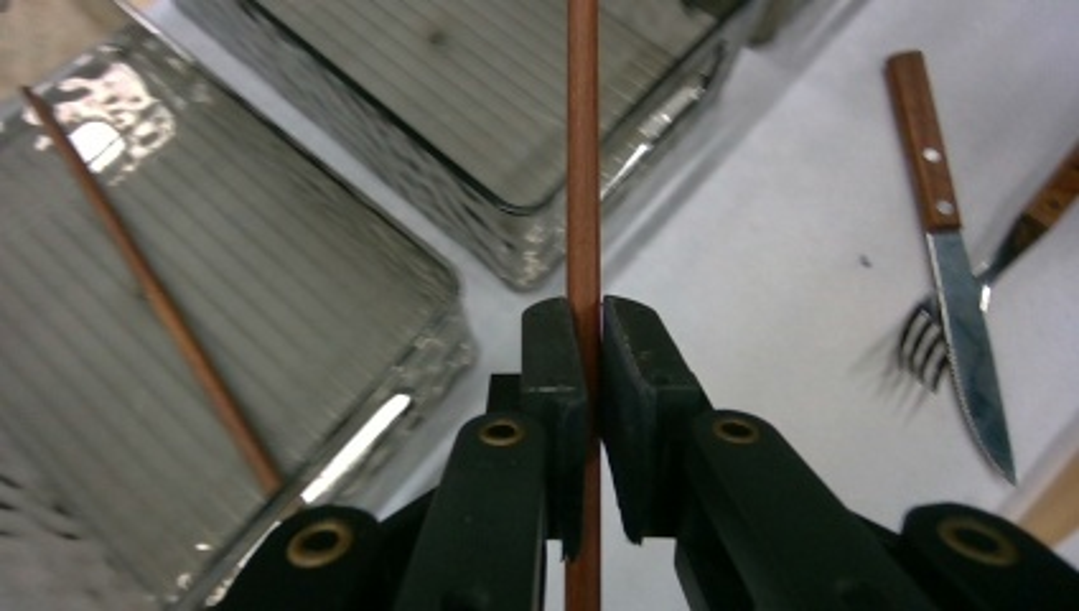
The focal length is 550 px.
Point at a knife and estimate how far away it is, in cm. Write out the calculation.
Location: (909, 77)
Edges: (905, 55), (996, 467)
Apparent size = sqrt((996 - 905)^2 + (467 - 55)^2) = 422 px
Real size ≈ 19.5 cm
Distance from the camera = focal length * real size / apparent size = 550 * 19.5 / 422 = 25.4 cm
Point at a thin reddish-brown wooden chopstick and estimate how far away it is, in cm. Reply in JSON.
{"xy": [245, 439], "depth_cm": 21.6}
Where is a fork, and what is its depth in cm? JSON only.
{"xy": [922, 347], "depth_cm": 23.4}
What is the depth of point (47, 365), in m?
0.23
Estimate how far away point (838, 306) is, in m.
0.24
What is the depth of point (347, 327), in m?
0.23
